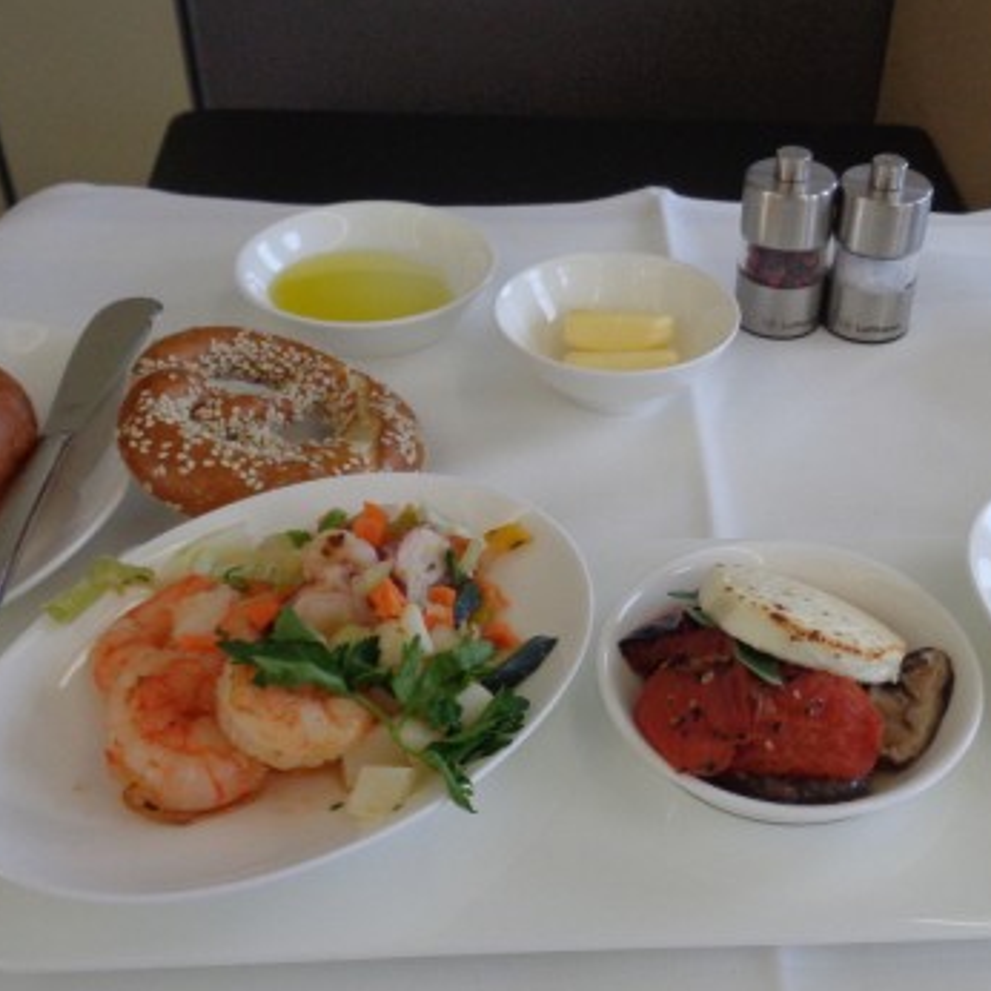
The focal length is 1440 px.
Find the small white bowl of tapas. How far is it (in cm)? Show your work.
Pixel: (791, 683)
Endpoints: (600, 654), (980, 711)
Span in the image = sqrt((980 - 600)^2 + (711 - 654)^2) = 384 px
Actual span ≈ 9.8 cm
Distance from the camera = focal length * actual span / span in the image = 1440 * 9.8 / 384 = 36.8 cm
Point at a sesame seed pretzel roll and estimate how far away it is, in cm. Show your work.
Pixel: (256, 419)
Endpoints: (121, 416), (416, 422)
Span in the image = sqrt((416 - 121)^2 + (422 - 416)^2) = 295 px
Actual span ≈ 9.5 cm
Distance from the camera = focal length * actual span / span in the image = 1440 * 9.5 / 295 = 46.4 cm
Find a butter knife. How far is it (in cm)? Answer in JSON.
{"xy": [44, 459], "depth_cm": 44.0}
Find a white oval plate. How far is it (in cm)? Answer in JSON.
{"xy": [282, 829], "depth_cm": 34.9}
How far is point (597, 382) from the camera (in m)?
0.498
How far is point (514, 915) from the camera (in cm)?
34.1
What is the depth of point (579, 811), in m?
0.366
